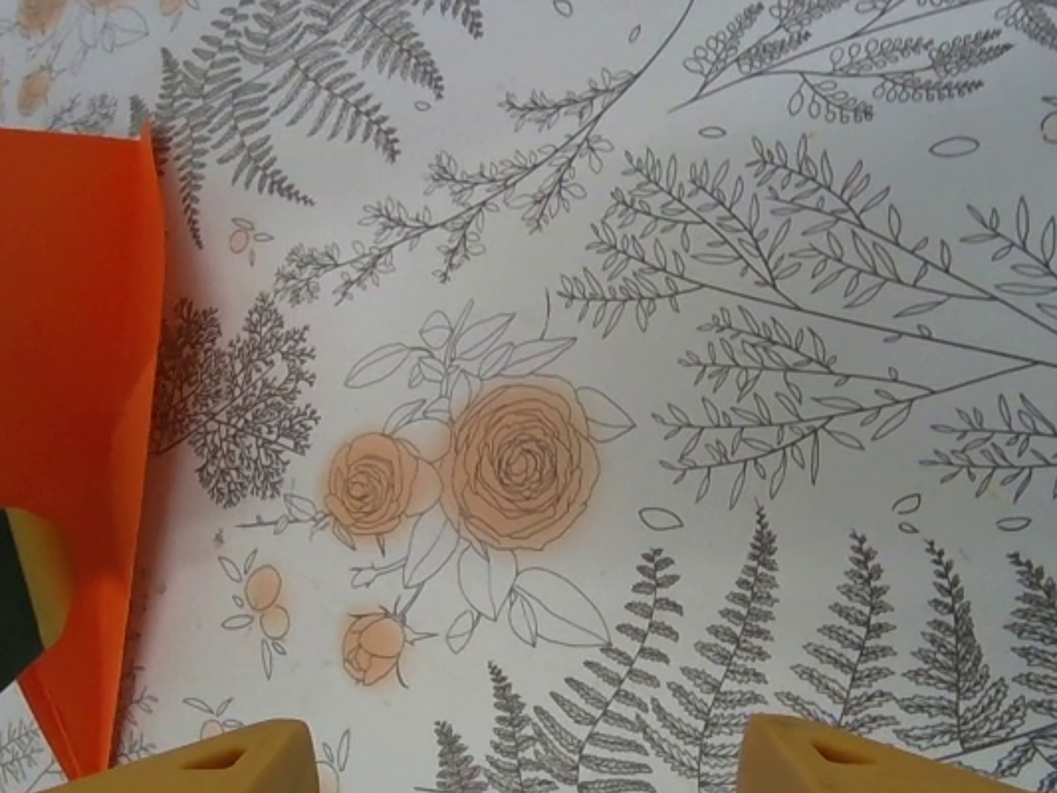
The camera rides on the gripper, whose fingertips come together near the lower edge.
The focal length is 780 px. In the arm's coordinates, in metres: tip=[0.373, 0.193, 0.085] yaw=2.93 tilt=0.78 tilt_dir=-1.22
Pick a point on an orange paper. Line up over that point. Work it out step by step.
Orange paper: pixel (26, 236)
Going straight down, the gripper lands at: (691, 700)
Offset right in the image ≈ -0.174 m
Offset up in the image ≈ 0.123 m
Image right, in the arm's axes = (cos(yaw), sin(yaw)) = (cos(2.93), sin(2.93)) = (-0.978, 0.210)
Image up, in the arm's axes = (-sin(yaw), cos(yaw)) = (-0.210, -0.978)
Move = offset right * image right + offset up * image up = -0.174 * (-0.978, 0.210) + 0.123 * (-0.210, -0.978) = (0.144, -0.157) m
Goal = tip + move = (0.373, 0.193) + (0.144, -0.157) = (0.517, 0.036) m
Distance to move = sqrt(0.144^2 + (-0.157)^2) = 0.213 m
Lined up already (within 0.02 m)? 0.213 >= 0.02, so no
